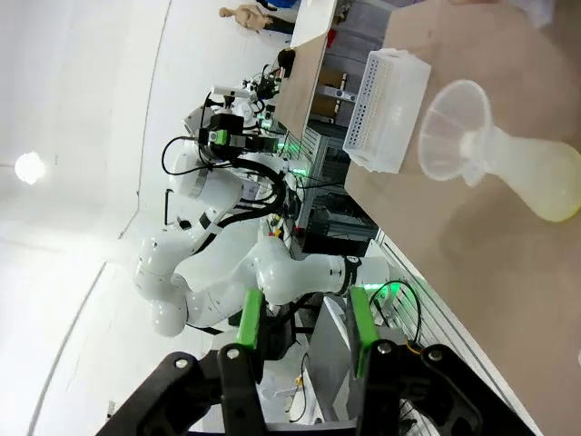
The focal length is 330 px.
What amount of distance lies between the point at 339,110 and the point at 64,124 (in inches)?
146.47

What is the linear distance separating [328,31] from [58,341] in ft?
11.04

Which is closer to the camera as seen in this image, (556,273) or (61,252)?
(556,273)

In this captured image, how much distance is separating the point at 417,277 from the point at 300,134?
1.16 meters

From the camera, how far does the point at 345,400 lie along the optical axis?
0.95 metres

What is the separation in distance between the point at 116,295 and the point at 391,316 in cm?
334.9

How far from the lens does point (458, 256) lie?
517 mm

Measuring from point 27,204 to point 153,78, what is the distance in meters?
2.79

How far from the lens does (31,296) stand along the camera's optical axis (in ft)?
8.90

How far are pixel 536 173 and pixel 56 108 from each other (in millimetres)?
5049

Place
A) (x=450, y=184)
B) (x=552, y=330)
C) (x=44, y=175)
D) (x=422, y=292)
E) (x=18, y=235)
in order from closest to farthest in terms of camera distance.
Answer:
1. (x=552, y=330)
2. (x=450, y=184)
3. (x=422, y=292)
4. (x=18, y=235)
5. (x=44, y=175)

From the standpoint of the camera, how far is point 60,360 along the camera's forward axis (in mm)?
2293

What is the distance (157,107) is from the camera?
158.25 inches

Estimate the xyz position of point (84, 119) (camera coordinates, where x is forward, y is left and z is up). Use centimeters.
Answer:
(377.3, 287.0, 141.0)

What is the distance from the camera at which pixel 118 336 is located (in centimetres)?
283.9

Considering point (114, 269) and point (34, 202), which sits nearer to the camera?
point (114, 269)

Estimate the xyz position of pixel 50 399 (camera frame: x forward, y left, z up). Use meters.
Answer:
(1.921, 2.032, -1.491)

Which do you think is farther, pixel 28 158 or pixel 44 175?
pixel 44 175

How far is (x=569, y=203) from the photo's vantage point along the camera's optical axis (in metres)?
0.31

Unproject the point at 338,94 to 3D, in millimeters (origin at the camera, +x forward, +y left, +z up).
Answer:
(1742, -256, 708)

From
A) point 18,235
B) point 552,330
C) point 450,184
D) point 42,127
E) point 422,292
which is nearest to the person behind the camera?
point 552,330

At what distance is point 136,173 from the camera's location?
4.38 m

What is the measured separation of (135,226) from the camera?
180.24 inches
